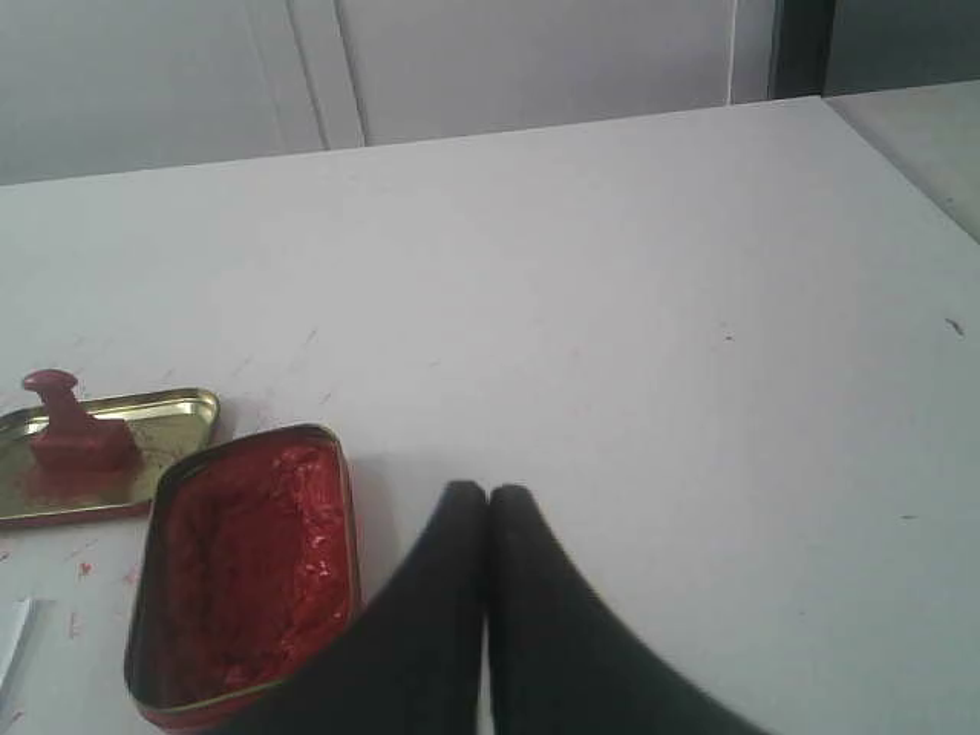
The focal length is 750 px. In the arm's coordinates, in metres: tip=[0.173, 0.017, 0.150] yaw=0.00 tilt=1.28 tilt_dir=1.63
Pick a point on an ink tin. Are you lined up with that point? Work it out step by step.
Ink tin: pixel (244, 567)
Where the gripper would land if lowered vertically: below the image
Gap right in the image ~ -0.130 m
Gap up in the image ~ 0.121 m
Image right, in the arm's axes = (cos(yaw), sin(yaw)) = (cos(0.00), sin(0.00)) = (1.000, 0.000)
Image up, in the arm's axes = (-sin(yaw), cos(yaw)) = (0.000, 1.000)
Move = gap right * image right + gap up * image up = -0.130 * (1.000, 0.000) + 0.121 * (0.000, 1.000) = (-0.130, 0.121) m
Goal = tip + move = (0.173, 0.017) + (-0.130, 0.121) = (0.043, 0.138) m
Length of the move = sqrt((-0.130)**2 + 0.121**2) = 0.178 m
Lined up (within 0.02 m)? 0.178 >= 0.02, so no
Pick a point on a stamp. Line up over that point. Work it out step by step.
Stamp: pixel (75, 435)
Where the gripper would land if lowered vertically: below the image
Gap right in the image ~ -0.242 m
Gap up in the image ~ 0.210 m
Image right, in the arm's axes = (cos(yaw), sin(yaw)) = (cos(0.00), sin(0.00)) = (1.000, 0.000)
Image up, in the arm's axes = (-sin(yaw), cos(yaw)) = (0.000, 1.000)
Move = gap right * image right + gap up * image up = -0.242 * (1.000, 0.000) + 0.210 * (0.000, 1.000) = (-0.242, 0.210) m
Goal = tip + move = (0.173, 0.017) + (-0.242, 0.210) = (-0.069, 0.227) m
Length of the move = sqrt((-0.242)**2 + 0.210**2) = 0.320 m
Lined up to begin with (within 0.02 m)? 0.320 >= 0.02, so no
